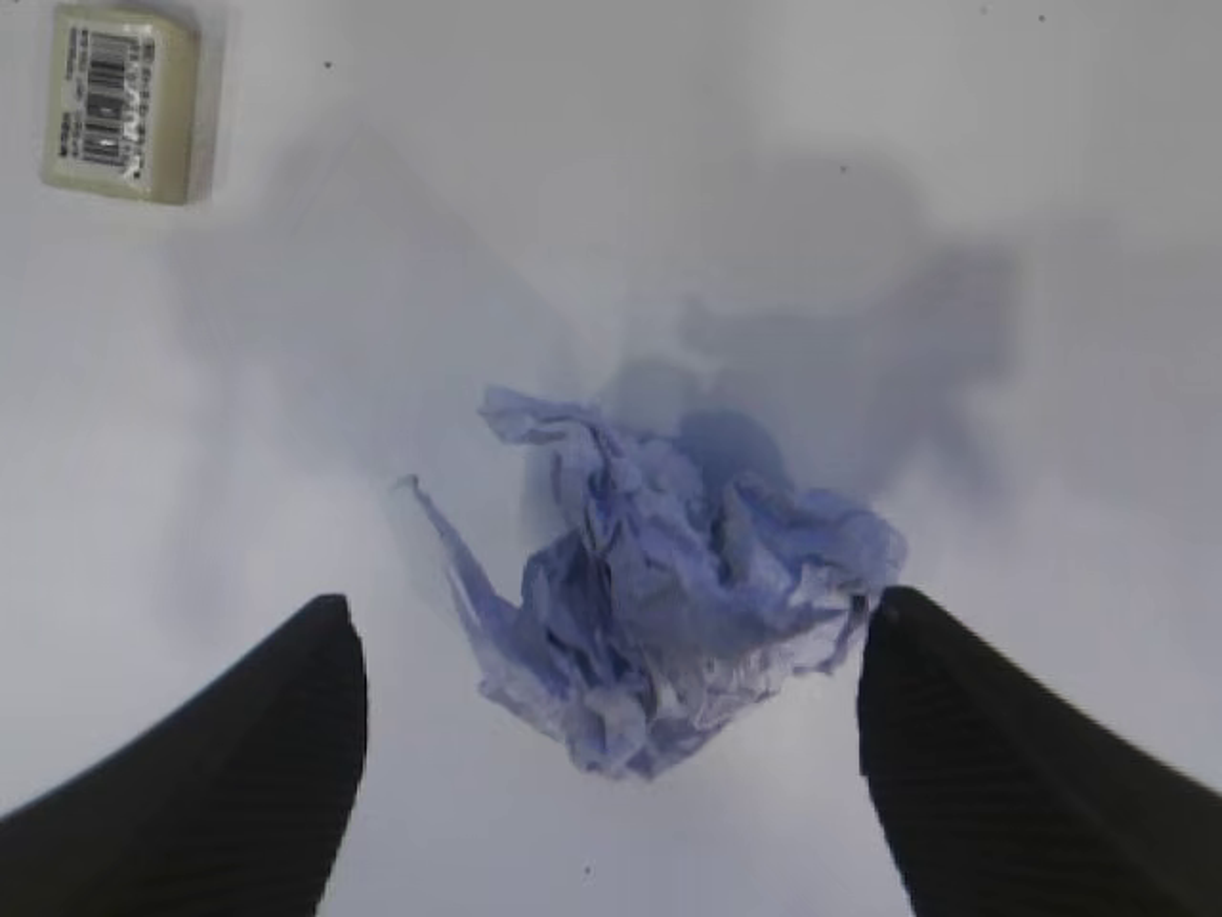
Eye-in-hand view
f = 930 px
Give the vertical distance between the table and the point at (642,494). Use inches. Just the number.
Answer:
1.9
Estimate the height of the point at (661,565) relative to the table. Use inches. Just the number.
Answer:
2.1
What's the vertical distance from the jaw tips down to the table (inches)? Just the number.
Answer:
2.3
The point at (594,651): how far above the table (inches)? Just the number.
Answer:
1.8
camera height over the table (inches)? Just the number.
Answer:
6.9
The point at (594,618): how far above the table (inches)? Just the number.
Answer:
1.7
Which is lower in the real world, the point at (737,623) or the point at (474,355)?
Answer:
point at (474,355)
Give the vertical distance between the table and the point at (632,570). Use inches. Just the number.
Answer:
2.0
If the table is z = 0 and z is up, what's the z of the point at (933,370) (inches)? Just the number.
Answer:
0.0
